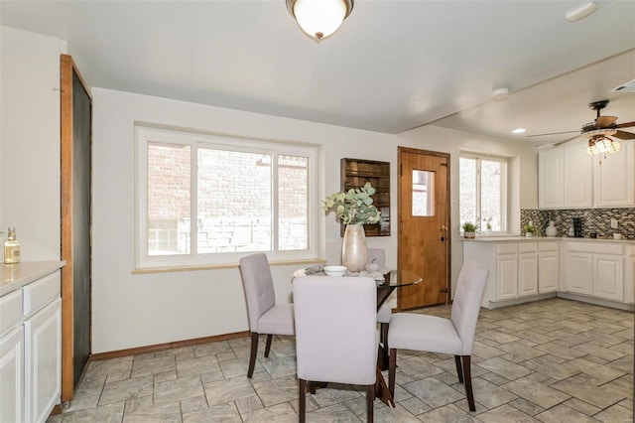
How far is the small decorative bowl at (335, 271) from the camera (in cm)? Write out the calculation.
Opposite edges: (323, 270), (346, 270)
Real size ≈ 15.4 cm
Size in the image = 346 - 323 = 23 px
Focal length ≈ 330 px
Distance from the camera = focal length × real size / size in the image = 330 × 15.4 / 23 = 221.0 cm
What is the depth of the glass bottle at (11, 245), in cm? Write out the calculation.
Opposite edges: (12, 227), (12, 264)
Real size ≈ 20.1 cm
Size in the image = 264 - 227 = 37 px
Distance from the camera = focal length × real size / size in the image = 330 × 20.1 / 37 = 179.3 cm
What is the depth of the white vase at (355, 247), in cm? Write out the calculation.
Opposite edges: (354, 224), (354, 272)
Real size ≈ 34.7 cm
Size in the image = 272 - 224 = 48 px
Distance from the camera = focal length × real size / size in the image = 330 × 34.7 / 48 = 238.6 cm
